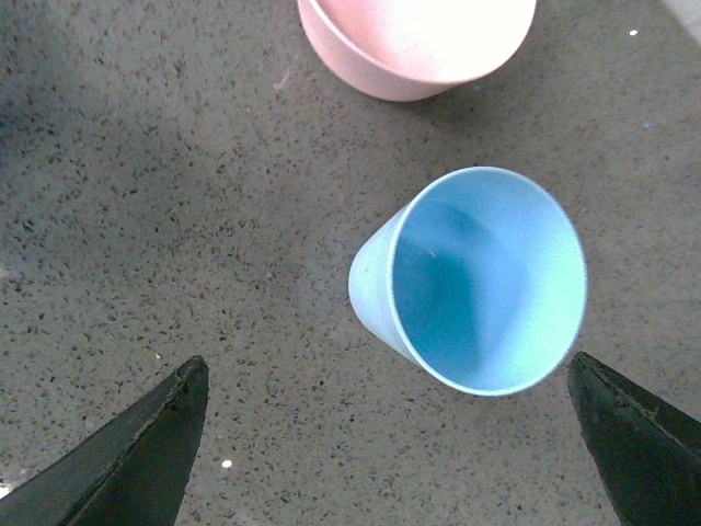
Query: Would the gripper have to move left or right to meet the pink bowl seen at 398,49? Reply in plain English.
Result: The pink bowl seen at 398,49 is positioned to the gripper's right.
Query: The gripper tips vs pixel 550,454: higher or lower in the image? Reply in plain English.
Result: The gripper tips are higher in the image.
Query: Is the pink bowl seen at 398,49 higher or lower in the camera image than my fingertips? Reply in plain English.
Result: In the camera image, the pink bowl seen at 398,49 appears higher than the fingertips.
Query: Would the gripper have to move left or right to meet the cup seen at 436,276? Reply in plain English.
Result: The cup seen at 436,276 is positioned to the gripper's right.
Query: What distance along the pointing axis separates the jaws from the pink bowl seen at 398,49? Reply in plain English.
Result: Looking down the gripper's axis, the fingertips are behind the pink bowl seen at 398,49 by 18.2 centimetres.
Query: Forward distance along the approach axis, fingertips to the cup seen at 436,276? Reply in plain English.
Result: Along where the gripper points, the separation between its tips and the cup seen at 436,276 is 11.6 centimetres.
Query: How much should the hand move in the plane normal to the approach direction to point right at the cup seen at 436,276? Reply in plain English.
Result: The alignment correction needed for the cup seen at 436,276 in gripper coordinates is 3.5 centimetres right and 4.6 centimetres down.
